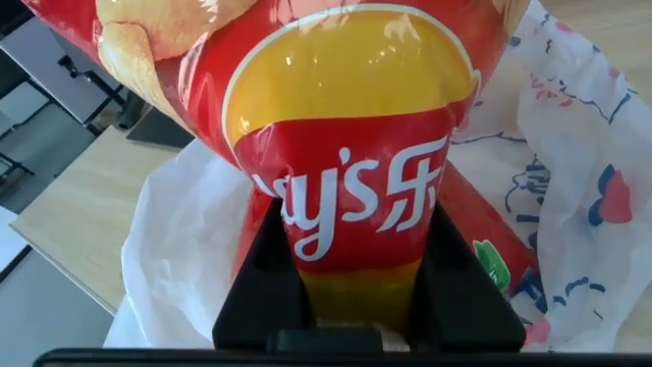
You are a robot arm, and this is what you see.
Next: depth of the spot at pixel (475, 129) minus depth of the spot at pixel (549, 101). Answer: 2.1 inches
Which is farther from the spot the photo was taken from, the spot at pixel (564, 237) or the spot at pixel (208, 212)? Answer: The spot at pixel (208, 212)
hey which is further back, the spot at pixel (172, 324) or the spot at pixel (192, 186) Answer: The spot at pixel (192, 186)
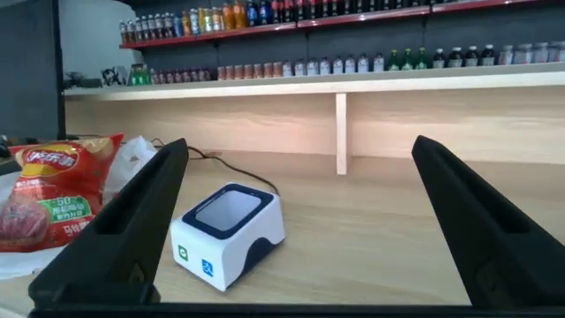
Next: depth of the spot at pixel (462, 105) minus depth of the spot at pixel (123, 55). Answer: -89.9 inches
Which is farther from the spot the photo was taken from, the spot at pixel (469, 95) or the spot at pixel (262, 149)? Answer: The spot at pixel (262, 149)
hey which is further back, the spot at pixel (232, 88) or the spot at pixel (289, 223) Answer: The spot at pixel (232, 88)
